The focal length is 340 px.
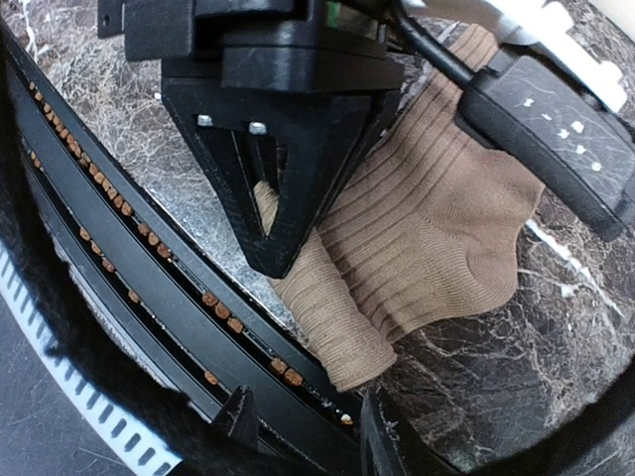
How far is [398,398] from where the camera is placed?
0.452ft

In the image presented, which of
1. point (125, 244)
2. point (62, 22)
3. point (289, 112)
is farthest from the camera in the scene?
point (62, 22)

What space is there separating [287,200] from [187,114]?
41 millimetres

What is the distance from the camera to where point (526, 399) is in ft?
0.43

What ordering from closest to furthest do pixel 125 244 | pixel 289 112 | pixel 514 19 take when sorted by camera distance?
pixel 514 19 < pixel 289 112 < pixel 125 244

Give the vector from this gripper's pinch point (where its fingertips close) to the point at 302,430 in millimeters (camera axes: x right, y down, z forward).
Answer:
(-3, 38, 47)

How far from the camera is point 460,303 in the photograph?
12.8cm

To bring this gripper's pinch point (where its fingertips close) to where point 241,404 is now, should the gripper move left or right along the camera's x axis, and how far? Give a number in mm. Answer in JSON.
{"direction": "left", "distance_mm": 18}

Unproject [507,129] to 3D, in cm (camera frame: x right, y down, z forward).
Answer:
(4.2, -2.3, 6.1)

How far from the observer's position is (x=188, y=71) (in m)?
0.09

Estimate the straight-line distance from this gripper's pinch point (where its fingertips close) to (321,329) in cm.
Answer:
3.3

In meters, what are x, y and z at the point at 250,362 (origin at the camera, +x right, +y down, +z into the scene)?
(-0.026, 0.056, 0.146)

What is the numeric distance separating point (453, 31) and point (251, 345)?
0.19 meters

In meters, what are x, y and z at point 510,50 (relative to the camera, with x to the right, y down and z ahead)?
(0.045, -0.042, 0.059)

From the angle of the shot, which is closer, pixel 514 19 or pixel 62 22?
pixel 514 19

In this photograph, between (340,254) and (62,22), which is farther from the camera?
(62,22)

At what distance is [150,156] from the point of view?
0.526ft

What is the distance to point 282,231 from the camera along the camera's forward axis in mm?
112

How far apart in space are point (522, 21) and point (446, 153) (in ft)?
0.30

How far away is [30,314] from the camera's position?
6.24 inches

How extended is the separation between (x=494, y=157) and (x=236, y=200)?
0.371 ft

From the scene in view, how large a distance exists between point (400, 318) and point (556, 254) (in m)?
0.09

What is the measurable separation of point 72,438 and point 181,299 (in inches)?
4.99

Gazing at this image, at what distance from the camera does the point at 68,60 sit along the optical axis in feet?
0.58

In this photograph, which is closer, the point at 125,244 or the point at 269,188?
the point at 269,188

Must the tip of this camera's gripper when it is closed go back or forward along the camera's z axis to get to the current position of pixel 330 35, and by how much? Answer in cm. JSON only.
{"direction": "back", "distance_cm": 3.6}

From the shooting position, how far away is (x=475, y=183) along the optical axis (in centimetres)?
13.5
